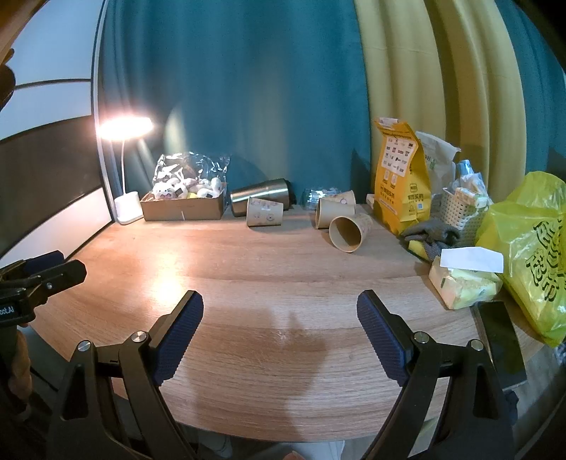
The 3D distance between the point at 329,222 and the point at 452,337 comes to 34.9 cm.
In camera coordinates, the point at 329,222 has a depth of 48.3 cm.
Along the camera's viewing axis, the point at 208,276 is 36.4 cm out.
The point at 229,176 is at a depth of 63.4 cm.
